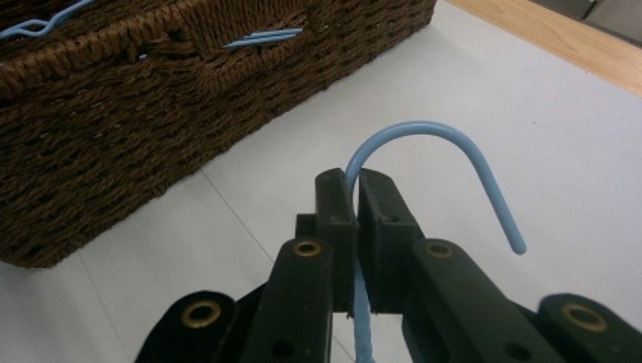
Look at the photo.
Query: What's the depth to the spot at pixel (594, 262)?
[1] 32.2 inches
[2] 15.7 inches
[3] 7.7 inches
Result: 3
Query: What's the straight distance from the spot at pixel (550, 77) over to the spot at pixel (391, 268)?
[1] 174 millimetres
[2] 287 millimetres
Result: 2
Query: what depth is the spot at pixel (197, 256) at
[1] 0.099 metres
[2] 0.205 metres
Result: 2
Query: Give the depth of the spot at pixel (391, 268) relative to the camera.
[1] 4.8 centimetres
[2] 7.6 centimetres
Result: 2
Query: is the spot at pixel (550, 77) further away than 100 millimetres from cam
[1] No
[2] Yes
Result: 2
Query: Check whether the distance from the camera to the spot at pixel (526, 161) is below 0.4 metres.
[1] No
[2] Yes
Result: 2
